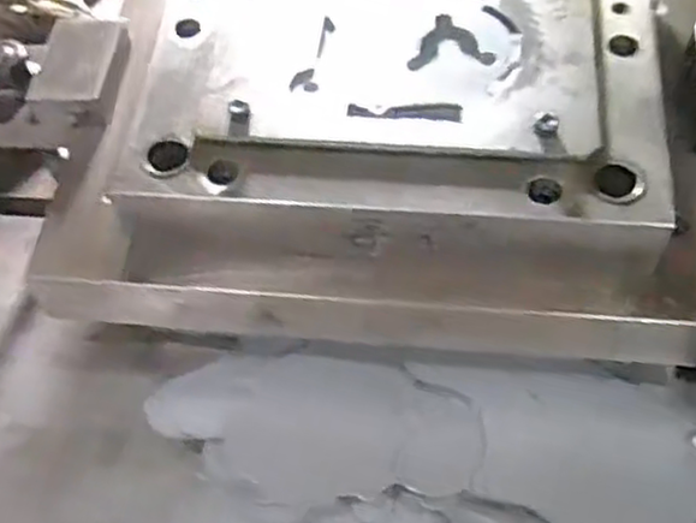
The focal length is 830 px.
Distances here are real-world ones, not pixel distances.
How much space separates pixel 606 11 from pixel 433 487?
1.077 ft

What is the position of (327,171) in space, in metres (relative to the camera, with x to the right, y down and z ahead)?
(-0.012, -0.052, 0.495)

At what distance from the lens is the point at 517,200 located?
18.68 inches

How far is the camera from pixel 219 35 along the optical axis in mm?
564

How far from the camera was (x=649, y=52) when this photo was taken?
54.4 cm

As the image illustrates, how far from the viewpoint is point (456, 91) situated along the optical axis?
520 mm

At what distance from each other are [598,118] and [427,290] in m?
0.140

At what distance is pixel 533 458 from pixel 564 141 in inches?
7.97

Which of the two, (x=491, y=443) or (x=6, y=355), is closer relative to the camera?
(x=491, y=443)

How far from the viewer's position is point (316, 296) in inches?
20.33

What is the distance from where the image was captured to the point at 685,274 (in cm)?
51.8

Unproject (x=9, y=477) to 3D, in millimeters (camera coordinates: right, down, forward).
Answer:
(-242, 155, 581)

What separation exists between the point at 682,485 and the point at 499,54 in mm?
294

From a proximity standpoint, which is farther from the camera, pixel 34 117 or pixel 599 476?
pixel 34 117

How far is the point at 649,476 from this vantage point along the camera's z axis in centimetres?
52.6

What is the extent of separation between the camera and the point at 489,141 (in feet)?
1.616

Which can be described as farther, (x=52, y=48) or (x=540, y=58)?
(x=52, y=48)

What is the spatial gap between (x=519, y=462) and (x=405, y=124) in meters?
0.227

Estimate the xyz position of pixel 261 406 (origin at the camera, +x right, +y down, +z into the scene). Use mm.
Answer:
(-56, 94, 533)

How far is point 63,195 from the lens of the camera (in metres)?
0.555

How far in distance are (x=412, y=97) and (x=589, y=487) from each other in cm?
27.1
